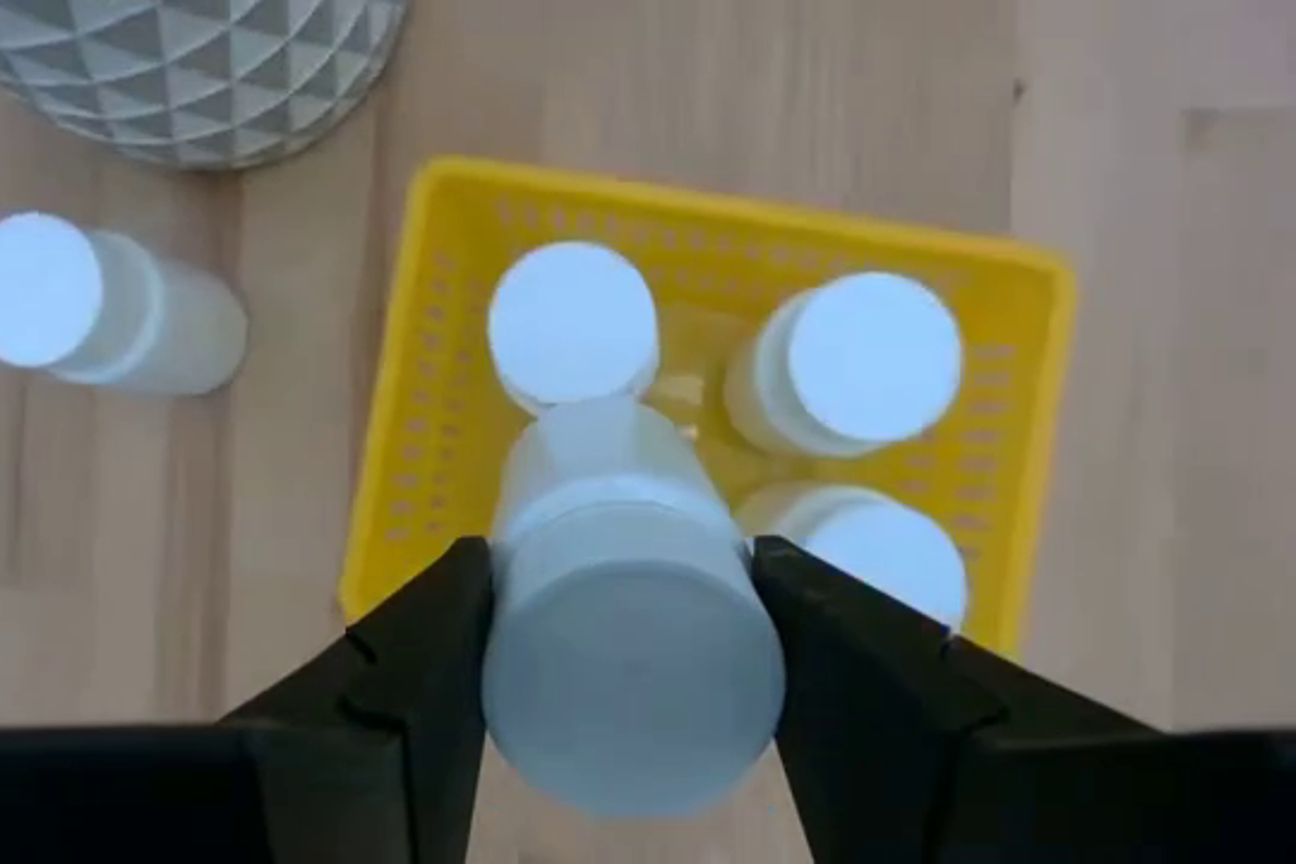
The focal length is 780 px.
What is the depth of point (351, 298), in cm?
24.0
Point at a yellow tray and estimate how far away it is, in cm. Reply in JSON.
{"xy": [399, 457], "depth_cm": 18.7}
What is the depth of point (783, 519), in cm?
17.2
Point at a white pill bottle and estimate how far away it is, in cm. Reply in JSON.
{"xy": [632, 610], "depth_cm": 8.2}
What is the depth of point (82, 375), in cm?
18.9
